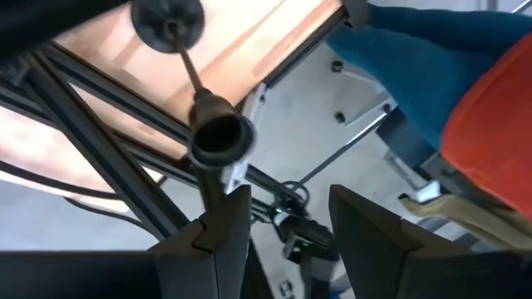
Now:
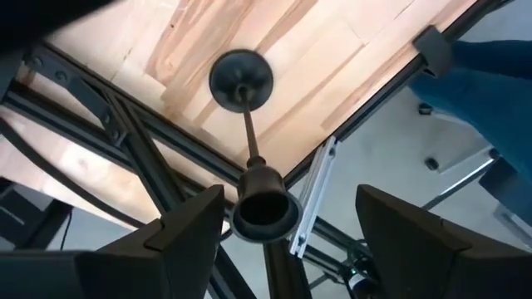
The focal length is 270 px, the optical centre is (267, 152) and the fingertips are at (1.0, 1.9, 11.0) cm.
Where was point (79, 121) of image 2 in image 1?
out of view
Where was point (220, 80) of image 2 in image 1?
[145, 13]
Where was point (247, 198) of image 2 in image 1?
[201, 126]
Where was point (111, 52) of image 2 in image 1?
out of view
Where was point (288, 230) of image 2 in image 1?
[241, 154]
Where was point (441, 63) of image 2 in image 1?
[360, 17]
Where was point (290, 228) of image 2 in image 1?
[243, 153]
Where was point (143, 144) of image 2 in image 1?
[60, 90]
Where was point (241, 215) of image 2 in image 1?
[196, 143]
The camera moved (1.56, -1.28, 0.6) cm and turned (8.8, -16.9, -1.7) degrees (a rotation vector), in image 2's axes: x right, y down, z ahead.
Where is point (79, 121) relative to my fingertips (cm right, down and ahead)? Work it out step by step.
Match in image 1: out of view, so can't triangulate
Estimated depth ≈ 25.4 cm
Right of the camera ≈ -17.9 cm
Down from the camera ≈ -2.9 cm
From the fingertips = (right, down, depth) − fingertips = (-17.9, -2.9, 25.4) − (1.0, 1.9, 11.0) = (-18.9, -4.8, 14.4) cm
Between the fingers? no
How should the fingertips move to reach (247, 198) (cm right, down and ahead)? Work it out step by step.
Match in image 1: (201, 126)
Lens distortion: small
With the camera's turn undone = (201, 126) rotated by (-8.8, 16.9, 1.7) degrees = (282, 167)
Parallax in x = 282 − 247 = 35 px
Pixels from centre = 282 − 267 = 15 px
Depth = (focal length × move right − pixels from centre × move ahead) / parallax = (270 × 1.56 − 15 × 0.6) / 35 = (421.2 − 9) / 35 = 412.2 / 35 = 11.8 cm
Right of the camera = (x − centre x) × depth / focal length = (247 − 267) × 11.8 / 270 = -0.9 cm
Down from the camera = (y − centre y) × depth / focal length = (198 − 152) × 11.8 / 270 = 2.0 cm
From the fingertips = (right, down, depth) − fingertips = (-0.9, 2.0, 11.8) − (1.0, 1.9, 11.0) = (-1.9, 0.1, 0.8) cm
Between the fingers? maybe
